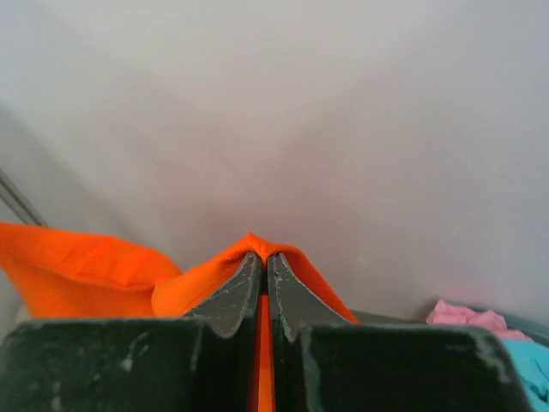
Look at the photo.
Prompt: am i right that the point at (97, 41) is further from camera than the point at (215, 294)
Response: Yes.

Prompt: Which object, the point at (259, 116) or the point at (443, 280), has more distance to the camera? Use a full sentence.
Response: Of the point at (259, 116) and the point at (443, 280), the more remote from the camera is the point at (443, 280).

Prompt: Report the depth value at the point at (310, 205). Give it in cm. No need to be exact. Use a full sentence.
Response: The camera is separated from the point at (310, 205) by 54 cm.

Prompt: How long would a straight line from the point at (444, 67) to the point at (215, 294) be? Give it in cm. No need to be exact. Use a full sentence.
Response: A straight line from the point at (444, 67) to the point at (215, 294) would be 36 cm long.

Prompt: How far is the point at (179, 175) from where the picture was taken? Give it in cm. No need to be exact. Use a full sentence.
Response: The point at (179, 175) sits 57 cm from the camera.

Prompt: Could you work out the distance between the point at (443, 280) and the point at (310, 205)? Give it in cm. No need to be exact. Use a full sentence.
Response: The vector from the point at (443, 280) to the point at (310, 205) has a length of 27 cm.

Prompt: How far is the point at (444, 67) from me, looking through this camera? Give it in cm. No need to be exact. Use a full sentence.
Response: The distance from the camera to the point at (444, 67) comes out to 35 cm.

